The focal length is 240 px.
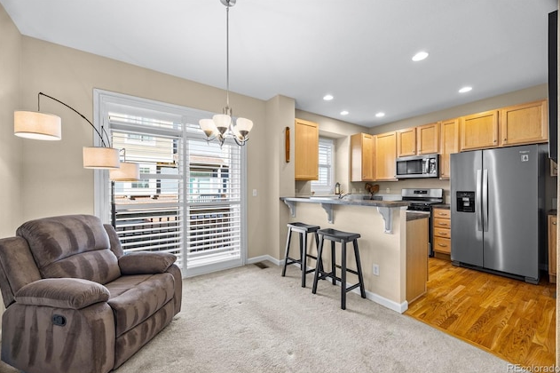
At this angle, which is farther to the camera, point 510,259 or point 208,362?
point 510,259

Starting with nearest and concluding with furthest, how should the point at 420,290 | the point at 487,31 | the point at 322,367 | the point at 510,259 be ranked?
1. the point at 322,367
2. the point at 487,31
3. the point at 420,290
4. the point at 510,259

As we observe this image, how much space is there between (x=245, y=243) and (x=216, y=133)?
2.21 meters

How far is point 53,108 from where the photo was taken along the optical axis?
2.52m

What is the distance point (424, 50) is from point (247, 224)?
3.21m

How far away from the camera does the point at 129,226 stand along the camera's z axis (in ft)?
9.67

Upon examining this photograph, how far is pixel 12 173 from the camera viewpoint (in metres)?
2.18

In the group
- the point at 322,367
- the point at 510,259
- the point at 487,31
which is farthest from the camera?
the point at 510,259

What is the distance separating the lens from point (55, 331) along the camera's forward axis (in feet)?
4.95

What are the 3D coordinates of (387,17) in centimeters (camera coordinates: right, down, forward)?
(93, -147, 211)

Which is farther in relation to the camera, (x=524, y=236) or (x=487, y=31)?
(x=524, y=236)

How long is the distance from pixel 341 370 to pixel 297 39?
9.32 feet

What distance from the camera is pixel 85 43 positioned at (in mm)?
2529

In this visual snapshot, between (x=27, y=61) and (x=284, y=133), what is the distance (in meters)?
2.98

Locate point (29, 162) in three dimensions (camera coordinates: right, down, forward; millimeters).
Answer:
(-2448, -230, 2381)

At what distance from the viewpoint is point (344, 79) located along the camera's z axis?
332 centimetres

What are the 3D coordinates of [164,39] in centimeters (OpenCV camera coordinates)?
(-116, -147, 244)

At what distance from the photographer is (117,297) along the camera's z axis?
1734 millimetres

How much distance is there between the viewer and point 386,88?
11.9 ft

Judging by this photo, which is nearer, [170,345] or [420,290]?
[170,345]

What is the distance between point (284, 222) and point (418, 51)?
282 cm

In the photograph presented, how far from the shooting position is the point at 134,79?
9.74 ft

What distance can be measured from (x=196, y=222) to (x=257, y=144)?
1.56 m
